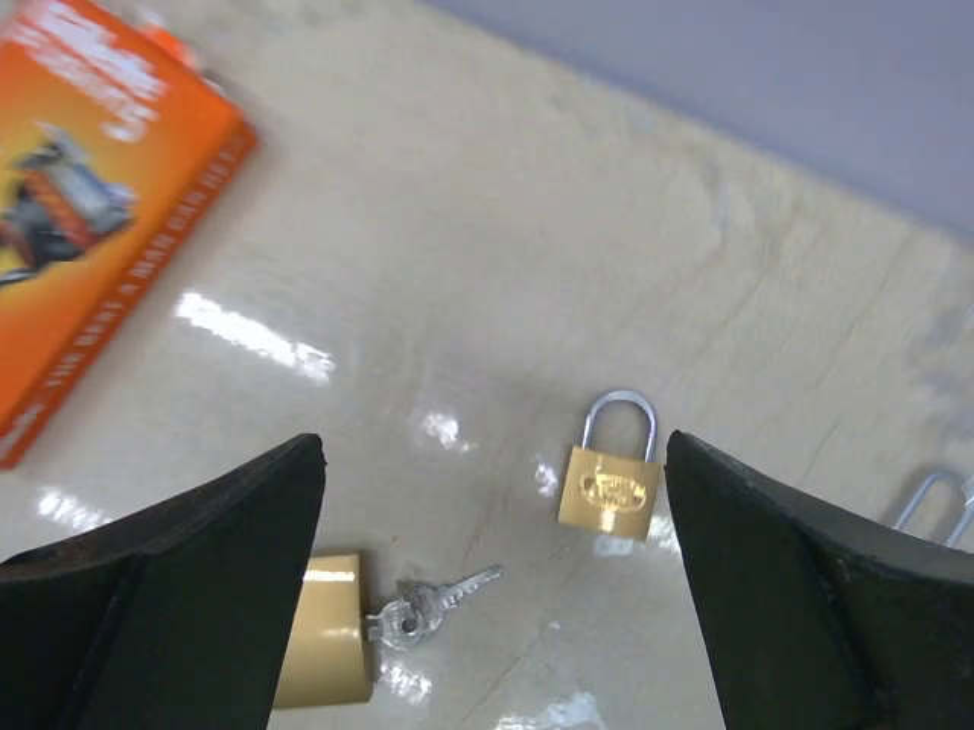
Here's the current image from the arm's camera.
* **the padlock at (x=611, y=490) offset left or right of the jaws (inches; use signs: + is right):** +1.8
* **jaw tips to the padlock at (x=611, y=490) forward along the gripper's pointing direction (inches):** 1.4
